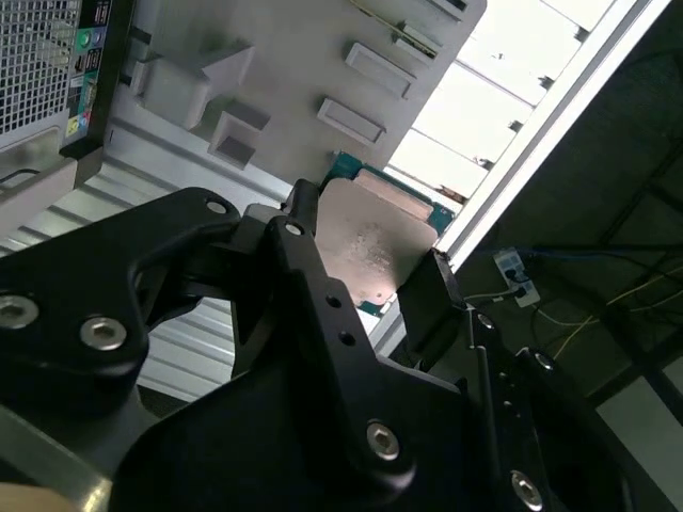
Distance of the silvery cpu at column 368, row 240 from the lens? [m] 0.144
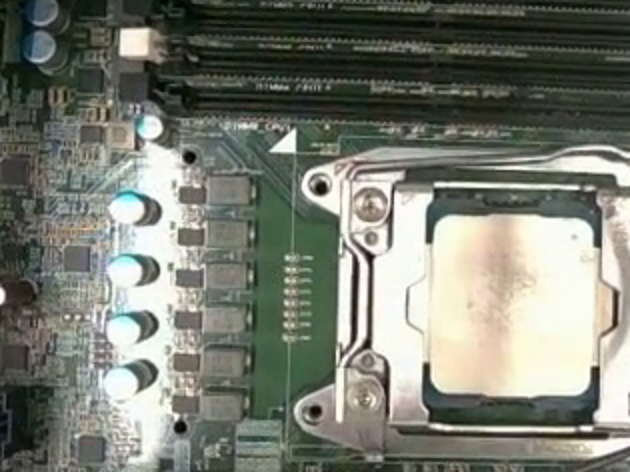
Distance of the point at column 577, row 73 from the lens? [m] 0.192
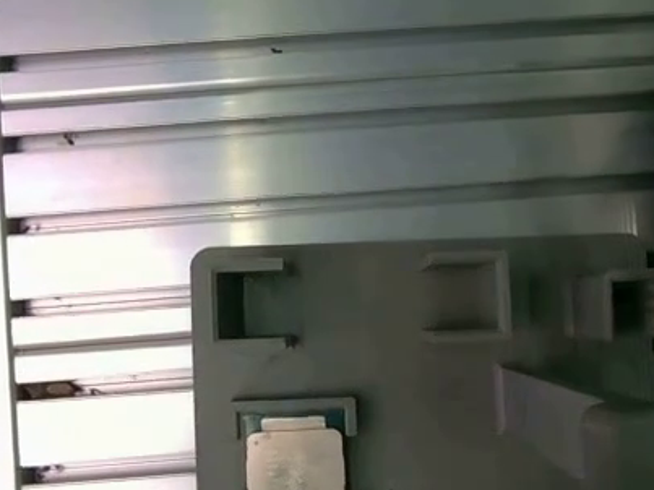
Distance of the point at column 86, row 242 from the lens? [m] 0.314
